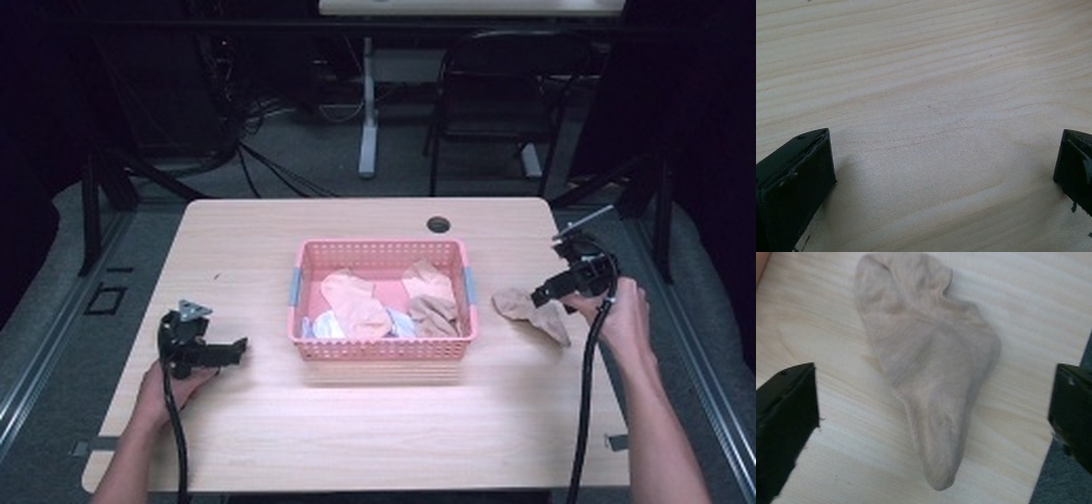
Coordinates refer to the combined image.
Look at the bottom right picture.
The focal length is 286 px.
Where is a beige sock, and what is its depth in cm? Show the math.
Location: (927, 360)
Edge pixels: (886, 380), (995, 333)
Span in pixels = sqrt((995 - 886)^2 + (380 - 333)^2) = 119 px
Real span: about 8.4 cm
Distance = focal length * real span / span in pixels = 286 * 8.4 / 119 = 20.2 cm
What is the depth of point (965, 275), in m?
0.207
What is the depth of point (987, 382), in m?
0.203
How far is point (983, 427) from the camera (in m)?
0.201
